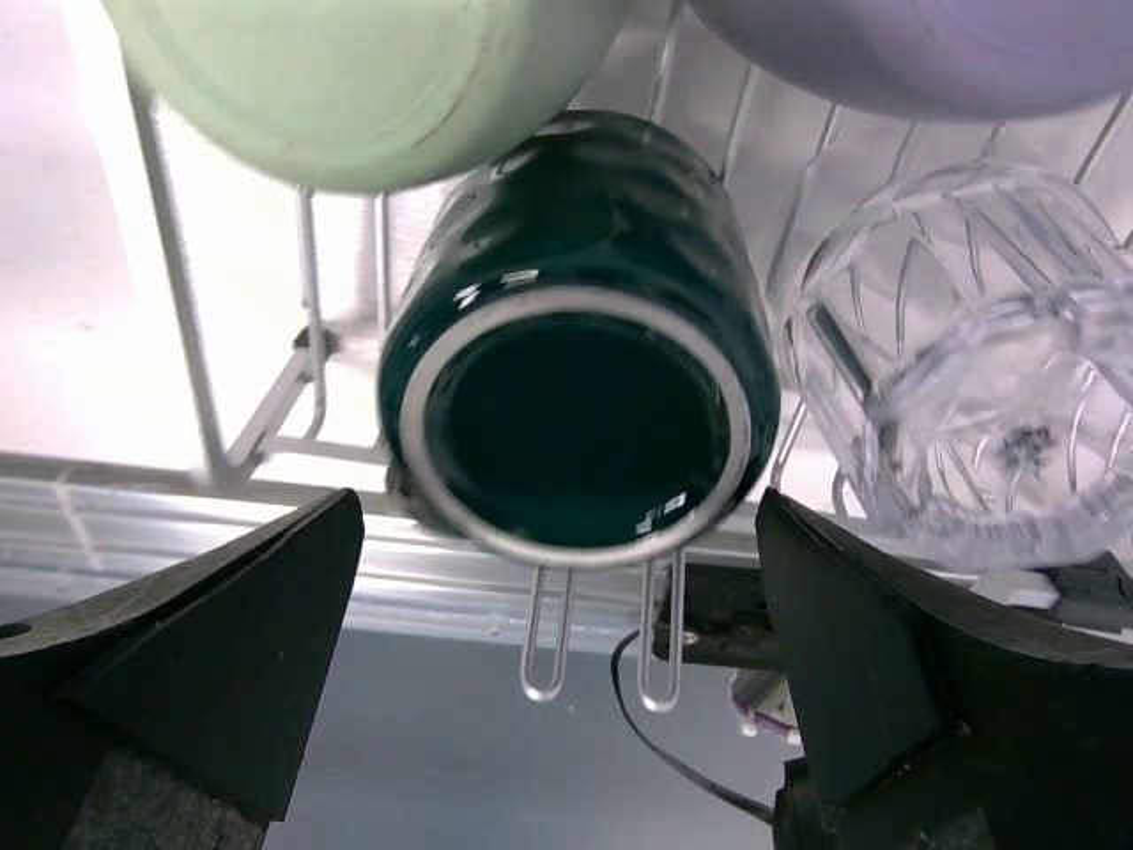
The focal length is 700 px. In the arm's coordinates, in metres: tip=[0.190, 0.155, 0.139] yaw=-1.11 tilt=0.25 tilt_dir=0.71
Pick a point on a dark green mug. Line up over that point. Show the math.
Dark green mug: at (579, 388)
Spot straight below the gripper: (556, 507)
Error right in the picture ≈ 0.005 m
Error up in the picture ≈ 0.029 m
Picture right, in the arm's axes = (cos(yaw), sin(yaw)) = (cos(-1.11), sin(-1.11)) = (0.445, -0.896)
Picture up, in the arm's axes = (-sin(yaw), cos(yaw)) = (0.896, 0.445)
Move = error right × picture right + error up × picture up = 0.005 × (0.445, -0.896) + 0.029 × (0.896, 0.445) = (0.028, 0.008) m
New position = tip + move = (0.190, 0.155) + (0.028, 0.008) = (0.218, 0.163) m
Distance to move = √(0.028² + 0.008²) = 0.029 m
Lined up before moving (within 0.02 m)? 0.029 ≥ 0.02, so no
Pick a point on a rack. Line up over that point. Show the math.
Rack: at (234, 461)
Spot straight below the gripper: (556, 507)
Error right in the picture ≈ -0.105 m
Error up in the picture ≈ -0.033 m, after correcting for the viewing angle (in raw pixels, the point is above the landing spot)
Picture right, in the arm's axes = (cos(yaw), sin(yaw)) = (cos(-1.11), sin(-1.11)) = (0.445, -0.896)
Picture up, in the arm's axes = (-sin(yaw), cos(yaw)) = (0.896, 0.445)
Move = error right × picture right + error up × picture up = -0.105 × (0.445, -0.896) + (-0.033) × (0.896, 0.445) = (-0.076, 0.079) m
New position = tip + move = (0.190, 0.155) + (-0.076, 0.079) = (0.114, 0.234) m
Distance to move = √((-0.076)² + 0.079²) = 0.110 m
Lined up before moving (within 0.02 m)? 0.110 ≥ 0.02, so no
